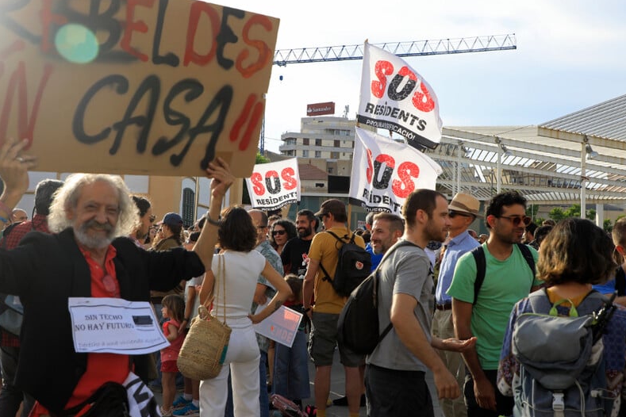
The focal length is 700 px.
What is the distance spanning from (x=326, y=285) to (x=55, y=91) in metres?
3.89

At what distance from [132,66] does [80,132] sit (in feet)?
1.24

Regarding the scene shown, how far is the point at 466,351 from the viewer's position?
389cm

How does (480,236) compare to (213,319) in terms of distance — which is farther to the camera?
(480,236)

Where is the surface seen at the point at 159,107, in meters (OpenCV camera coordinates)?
(-0.70, -0.46, 3.21)

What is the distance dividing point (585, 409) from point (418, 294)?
1073 millimetres

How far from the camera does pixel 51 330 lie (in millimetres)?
2697

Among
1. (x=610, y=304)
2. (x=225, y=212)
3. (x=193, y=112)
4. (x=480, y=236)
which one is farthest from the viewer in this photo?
(x=480, y=236)

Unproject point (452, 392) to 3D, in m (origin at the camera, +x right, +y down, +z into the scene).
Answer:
(0.68, 0.90, 3.38)

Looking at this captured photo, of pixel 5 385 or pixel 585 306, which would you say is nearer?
pixel 585 306

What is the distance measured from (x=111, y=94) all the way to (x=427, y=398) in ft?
7.04

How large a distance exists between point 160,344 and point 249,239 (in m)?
2.02

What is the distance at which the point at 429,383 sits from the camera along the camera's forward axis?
836 centimetres

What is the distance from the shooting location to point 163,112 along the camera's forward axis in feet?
10.6

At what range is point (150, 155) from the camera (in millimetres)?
3224

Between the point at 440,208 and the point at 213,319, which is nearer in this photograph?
the point at 440,208

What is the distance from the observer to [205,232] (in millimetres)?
3380

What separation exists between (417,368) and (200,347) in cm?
155

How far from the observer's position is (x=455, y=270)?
4157mm

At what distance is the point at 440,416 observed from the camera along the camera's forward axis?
22.3 ft

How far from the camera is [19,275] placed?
2690 millimetres

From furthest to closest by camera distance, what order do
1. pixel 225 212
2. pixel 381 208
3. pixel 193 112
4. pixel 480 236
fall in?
pixel 480 236 > pixel 381 208 > pixel 225 212 > pixel 193 112

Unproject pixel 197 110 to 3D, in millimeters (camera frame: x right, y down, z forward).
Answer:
(-549, -465, 3323)
